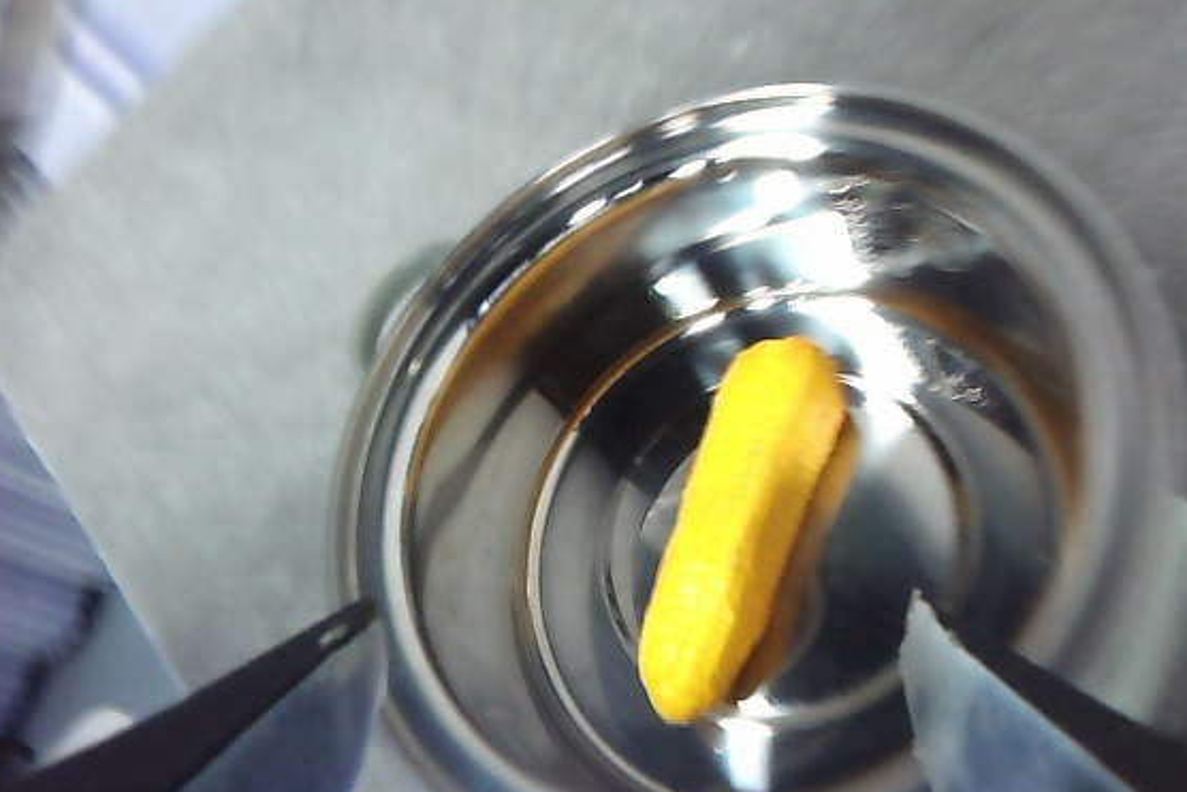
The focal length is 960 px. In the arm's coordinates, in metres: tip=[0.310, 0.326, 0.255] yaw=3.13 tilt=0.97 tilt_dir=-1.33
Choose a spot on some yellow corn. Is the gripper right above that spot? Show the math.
Yellow corn: pixel (746, 528)
Spot straight below the gripper: (798, 785)
Gap right in the image ≈ -0.018 m
Gap up in the image ≈ 0.086 m
Image right, in the arm's axes = (cos(yaw), sin(yaw)) = (cos(3.13), sin(3.13)) = (-1.000, 0.012)
Image up, in the arm's axes = (-sin(yaw), cos(yaw)) = (-0.012, -1.000)
Move = gap right · image right + gap up · image up = -0.018 · (-1.000, 0.012) + 0.086 · (-0.012, -1.000) = (0.017, -0.086) m
Target = tip + move = (0.310, 0.326) + (0.017, -0.086) = (0.327, 0.240) m
Distance to move = √(0.017² + (-0.086)²) = 0.088 m
Lined up (within 0.02 m)? 0.088 ≥ 0.02, so no
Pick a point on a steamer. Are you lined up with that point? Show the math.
Steamer: pixel (438, 355)
Spot straight below the gripper: (798, 785)
Gap right in the image ≈ -0.112 m
Gap up in the image ≈ 0.146 m
Image right, in the arm's axes = (cos(yaw), sin(yaw)) = (cos(3.13), sin(3.13)) = (-1.000, 0.012)
Image up, in the arm's axes = (-sin(yaw), cos(yaw)) = (-0.012, -1.000)
Move = gap right · image right + gap up · image up = -0.112 · (-1.000, 0.012) + 0.146 · (-0.012, -1.000) = (0.110, -0.147) m
Target = tip + move = (0.310, 0.326) + (0.110, -0.147) = (0.420, 0.179) m
Distance to move = √(0.110² + (-0.147)²) = 0.184 m
Lined up (within 0.02 m)? 0.184 ≥ 0.02, so no
